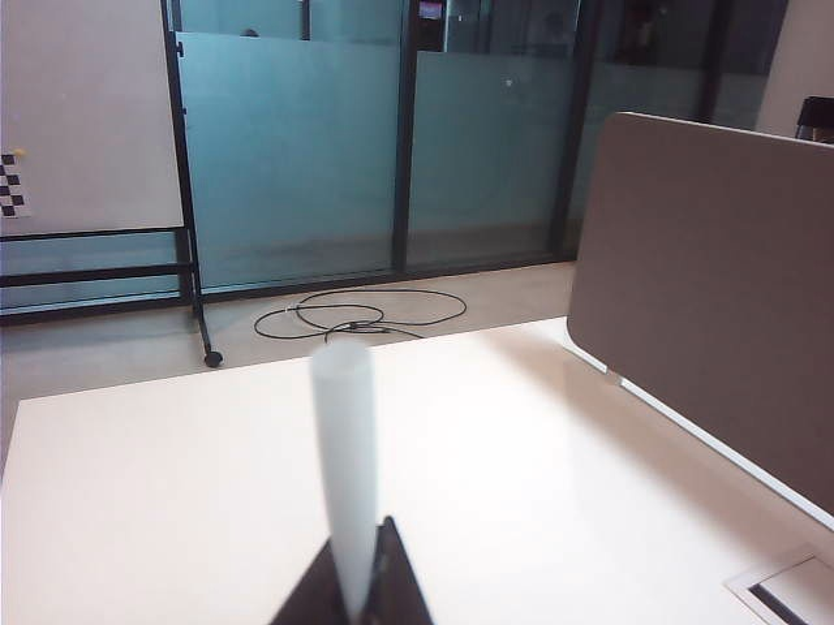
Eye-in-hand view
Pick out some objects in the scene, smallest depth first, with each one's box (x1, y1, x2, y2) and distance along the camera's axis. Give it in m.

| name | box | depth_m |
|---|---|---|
| gray desk divider panel | [568, 113, 834, 513] | 0.642 |
| whiteboard on wheeled stand | [0, 0, 182, 236] | 1.847 |
| black checkered calibration board | [0, 154, 30, 217] | 1.869 |
| black cable | [253, 288, 468, 342] | 2.516 |

